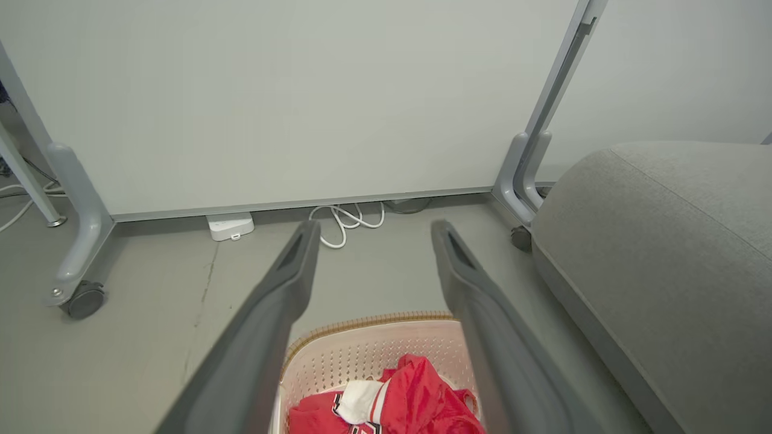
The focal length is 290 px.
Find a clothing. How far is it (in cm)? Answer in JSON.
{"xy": [408, 402], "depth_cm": 31.5}
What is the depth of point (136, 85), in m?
0.461
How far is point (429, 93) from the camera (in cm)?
59.8
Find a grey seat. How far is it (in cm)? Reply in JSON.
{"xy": [652, 222], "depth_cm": 39.0}
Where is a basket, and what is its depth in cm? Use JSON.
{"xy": [344, 353], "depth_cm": 40.6}
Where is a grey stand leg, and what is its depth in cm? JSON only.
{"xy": [94, 228], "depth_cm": 55.8}
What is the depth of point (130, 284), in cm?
56.0
